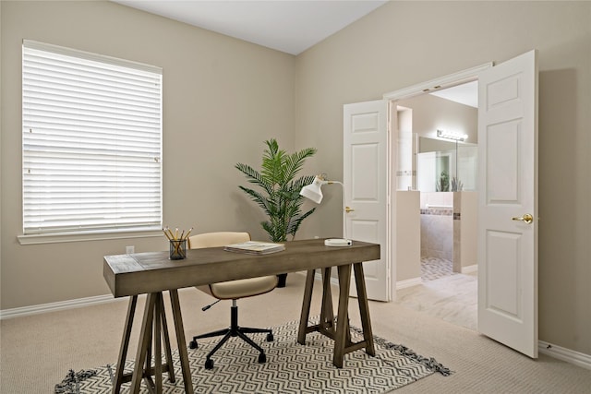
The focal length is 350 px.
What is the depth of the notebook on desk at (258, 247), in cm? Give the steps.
Edges: (228, 245), (284, 250)
Real size: about 34.4 cm
Size in pixels = sqrt((284 - 228)^2 + (250 - 245)^2) = 56 px
Depth = focal length * real size / size in pixels = 350 * 34.4 / 56 = 215.0 cm
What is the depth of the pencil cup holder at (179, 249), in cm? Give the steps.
Edges: (178, 239), (178, 260)
Real size: about 11.5 cm
Size in pixels = 260 - 239 = 21 px
Depth = focal length * real size / size in pixels = 350 * 11.5 / 21 = 191.7 cm
